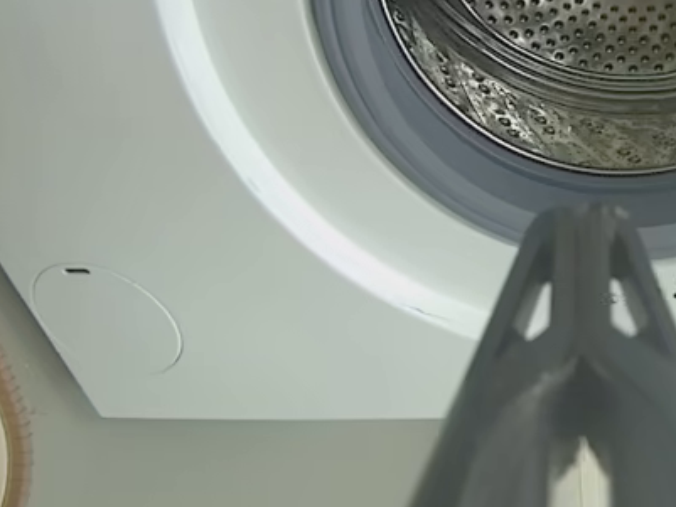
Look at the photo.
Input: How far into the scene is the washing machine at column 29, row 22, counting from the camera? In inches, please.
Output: 21.1 in
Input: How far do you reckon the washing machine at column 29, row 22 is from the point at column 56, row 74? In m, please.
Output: 0.034 m
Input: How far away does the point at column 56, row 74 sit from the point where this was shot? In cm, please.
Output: 55.7 cm
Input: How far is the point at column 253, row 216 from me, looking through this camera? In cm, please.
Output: 57.9 cm
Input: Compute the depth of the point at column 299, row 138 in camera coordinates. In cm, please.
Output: 54.8 cm
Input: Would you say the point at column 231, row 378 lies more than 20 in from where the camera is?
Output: yep
